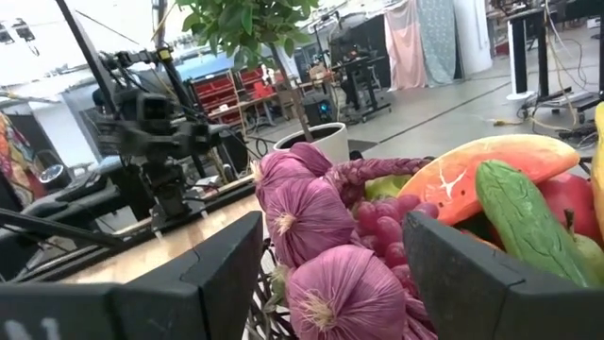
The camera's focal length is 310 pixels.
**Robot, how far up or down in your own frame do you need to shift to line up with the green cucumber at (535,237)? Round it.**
Down by 4cm.

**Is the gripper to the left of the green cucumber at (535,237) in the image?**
Yes.

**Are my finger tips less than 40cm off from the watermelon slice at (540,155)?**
Yes.

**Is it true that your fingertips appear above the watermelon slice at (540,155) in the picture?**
No.

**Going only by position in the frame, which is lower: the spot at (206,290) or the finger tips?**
The spot at (206,290).

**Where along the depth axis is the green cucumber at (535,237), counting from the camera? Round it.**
18cm.

